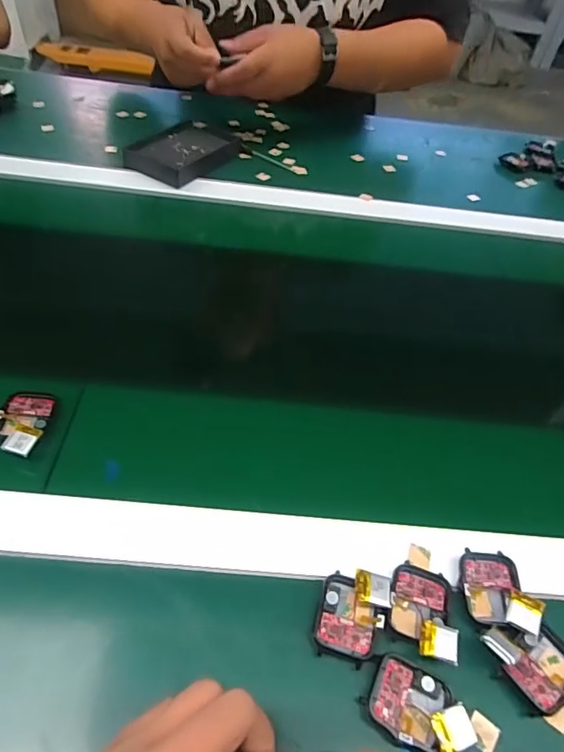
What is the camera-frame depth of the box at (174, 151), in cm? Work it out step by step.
Edge pixels: (136, 172), (228, 133)
Physical span across the line of sight ≈ 13.3 cm
Apparent span = sqrt((228 - 136)^2 + (172 - 133)^2) = 100 px
Focal length ≈ 490 px
Depth = focal length * physical span / apparent span = 490 * 13.3 / 100 = 65.2 cm
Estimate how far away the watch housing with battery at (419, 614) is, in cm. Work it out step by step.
Edge pixels: (423, 569), (423, 657)
Physical span across the line of sight ≈ 5.3 cm
Apparent span = 657 - 569 = 88 px
Depth = focal length * physical span / apparent span = 490 * 5.3 / 88 = 29.5 cm
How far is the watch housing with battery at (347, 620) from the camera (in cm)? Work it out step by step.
Edge pixels: (359, 575), (359, 668)
Physical span across the line of sight ≈ 5.5 cm
Apparent span = 668 - 575 = 93 px
Depth = focal length * physical span / apparent span = 490 * 5.5 / 93 = 29.0 cm
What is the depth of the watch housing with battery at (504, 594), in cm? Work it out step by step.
Edge pixels: (466, 549), (536, 636)
Physical span across the line of sight ≈ 7.1 cm
Apparent span = sqrt((536 - 466)^2 + (636 - 549)^2) = 112 px
Depth = focal length * physical span / apparent span = 490 * 7.1 / 112 = 31.1 cm
